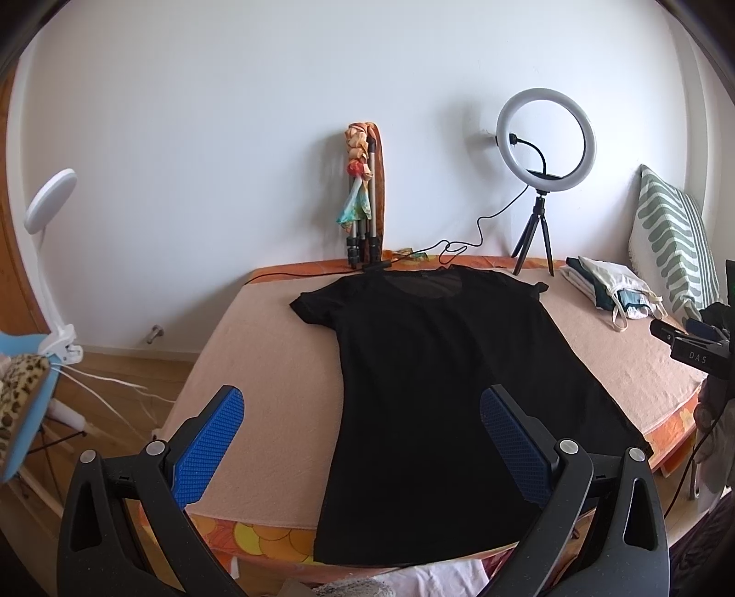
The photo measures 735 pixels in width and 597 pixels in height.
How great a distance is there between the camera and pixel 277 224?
665mm

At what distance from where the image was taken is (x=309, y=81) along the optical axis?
1.577 feet

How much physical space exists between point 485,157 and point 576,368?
20.68 inches

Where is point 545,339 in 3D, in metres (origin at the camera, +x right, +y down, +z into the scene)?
(0.302, 0.057, 0.394)

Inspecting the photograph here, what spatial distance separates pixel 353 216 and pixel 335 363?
33.8 centimetres

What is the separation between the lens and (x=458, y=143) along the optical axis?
565mm

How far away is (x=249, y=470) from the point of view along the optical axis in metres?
0.25

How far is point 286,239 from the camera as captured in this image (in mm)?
688

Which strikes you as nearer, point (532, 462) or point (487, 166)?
point (532, 462)

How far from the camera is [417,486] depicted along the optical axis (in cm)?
22.7

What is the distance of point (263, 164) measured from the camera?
1.907ft

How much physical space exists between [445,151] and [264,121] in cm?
42.9

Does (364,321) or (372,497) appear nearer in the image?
(372,497)

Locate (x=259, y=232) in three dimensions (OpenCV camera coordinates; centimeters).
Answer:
(-26.5, -18.4, 67.3)

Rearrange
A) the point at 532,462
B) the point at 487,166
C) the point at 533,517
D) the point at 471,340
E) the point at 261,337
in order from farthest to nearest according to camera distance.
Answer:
1. the point at 487,166
2. the point at 261,337
3. the point at 471,340
4. the point at 533,517
5. the point at 532,462

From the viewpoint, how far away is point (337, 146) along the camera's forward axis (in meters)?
0.57

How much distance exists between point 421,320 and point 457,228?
35.1 centimetres

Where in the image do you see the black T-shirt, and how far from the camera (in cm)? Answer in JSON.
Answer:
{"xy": [441, 386], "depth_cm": 33.6}
